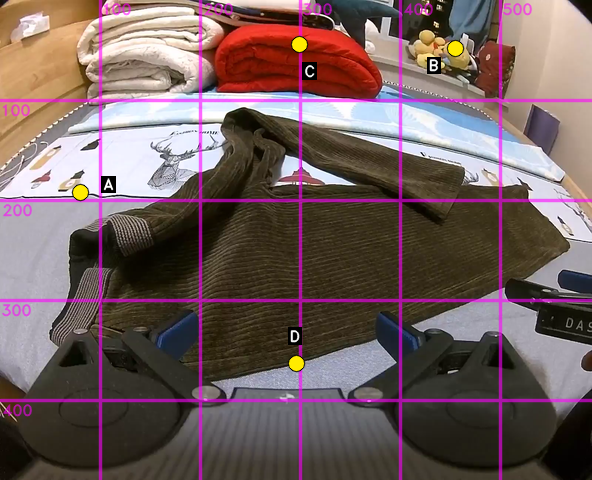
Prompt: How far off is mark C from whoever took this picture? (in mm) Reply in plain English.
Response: About 712 mm from the camera.

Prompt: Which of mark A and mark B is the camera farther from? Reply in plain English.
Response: Mark B is more distant.

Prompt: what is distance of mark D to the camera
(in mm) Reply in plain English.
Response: I'd estimate 246 mm.

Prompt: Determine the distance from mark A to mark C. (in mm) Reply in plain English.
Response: Around 760 mm.

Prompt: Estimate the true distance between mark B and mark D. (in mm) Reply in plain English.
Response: Somewhere around 1743 mm.

